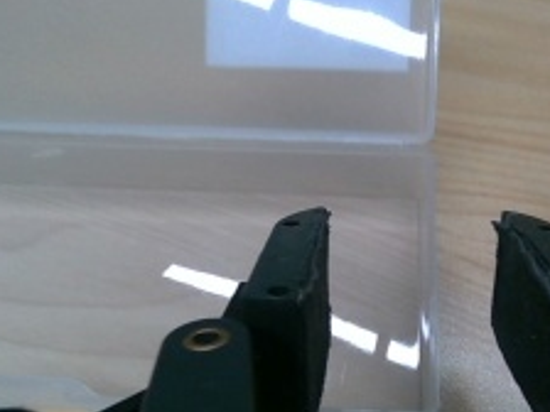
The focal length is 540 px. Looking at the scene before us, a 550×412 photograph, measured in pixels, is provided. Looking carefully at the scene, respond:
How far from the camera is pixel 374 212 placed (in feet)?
0.50

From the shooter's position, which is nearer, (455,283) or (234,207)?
(455,283)

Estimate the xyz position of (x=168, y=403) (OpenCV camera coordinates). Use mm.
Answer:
(-12, 22, 62)

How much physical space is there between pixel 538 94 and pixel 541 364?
5.02 inches

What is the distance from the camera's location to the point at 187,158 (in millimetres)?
176

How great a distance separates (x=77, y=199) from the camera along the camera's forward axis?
0.565ft

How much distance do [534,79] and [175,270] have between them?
5.34 inches

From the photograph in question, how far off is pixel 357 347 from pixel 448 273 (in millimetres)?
32

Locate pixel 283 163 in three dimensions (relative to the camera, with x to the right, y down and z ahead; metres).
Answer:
(0.003, -0.013, 0.169)

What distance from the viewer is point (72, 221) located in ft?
0.55

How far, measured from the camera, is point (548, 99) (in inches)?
6.76

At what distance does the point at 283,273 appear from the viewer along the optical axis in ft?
0.27

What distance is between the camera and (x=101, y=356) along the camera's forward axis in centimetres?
13.9

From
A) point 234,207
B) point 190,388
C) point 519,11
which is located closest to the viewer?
point 190,388

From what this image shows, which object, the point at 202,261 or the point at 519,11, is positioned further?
the point at 519,11

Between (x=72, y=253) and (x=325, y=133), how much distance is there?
82 millimetres

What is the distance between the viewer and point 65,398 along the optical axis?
0.440 ft

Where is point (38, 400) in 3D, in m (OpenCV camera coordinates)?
(-0.055, 0.046, 0.135)

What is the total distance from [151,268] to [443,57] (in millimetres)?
124

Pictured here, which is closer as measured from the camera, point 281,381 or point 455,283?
point 281,381

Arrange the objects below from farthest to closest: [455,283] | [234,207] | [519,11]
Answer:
[519,11] → [234,207] → [455,283]

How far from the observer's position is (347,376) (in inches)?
4.95

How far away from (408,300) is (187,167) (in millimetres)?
81
